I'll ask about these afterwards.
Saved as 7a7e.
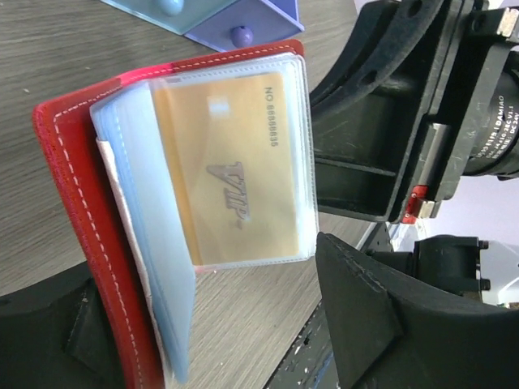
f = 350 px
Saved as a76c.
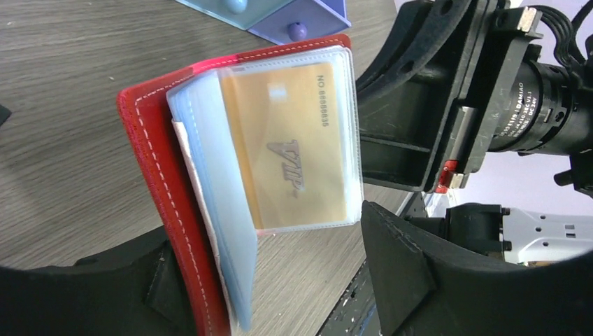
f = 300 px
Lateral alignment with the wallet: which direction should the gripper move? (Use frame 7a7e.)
Left
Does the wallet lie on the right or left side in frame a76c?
Left
